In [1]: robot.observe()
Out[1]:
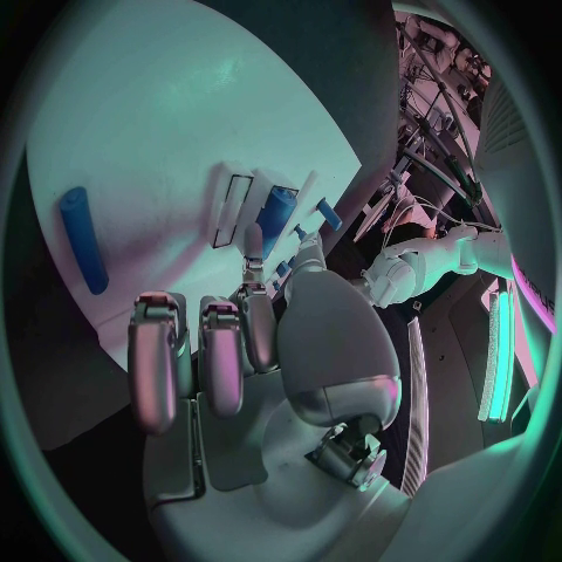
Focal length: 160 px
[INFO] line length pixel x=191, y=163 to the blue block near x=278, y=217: 0.072 meters
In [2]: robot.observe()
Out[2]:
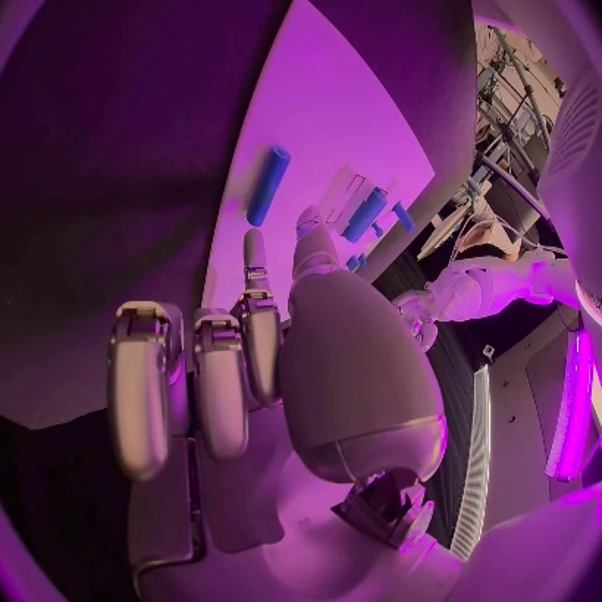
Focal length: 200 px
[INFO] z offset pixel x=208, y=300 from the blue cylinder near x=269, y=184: 0.087 meters
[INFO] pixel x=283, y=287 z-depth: 0.290 meters
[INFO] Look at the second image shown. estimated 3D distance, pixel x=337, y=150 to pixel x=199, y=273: 0.151 meters
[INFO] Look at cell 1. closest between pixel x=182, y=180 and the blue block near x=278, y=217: pixel x=182, y=180
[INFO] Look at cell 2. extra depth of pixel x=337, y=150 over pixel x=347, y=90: 0.041 meters
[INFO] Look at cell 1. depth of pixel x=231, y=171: 0.087 meters
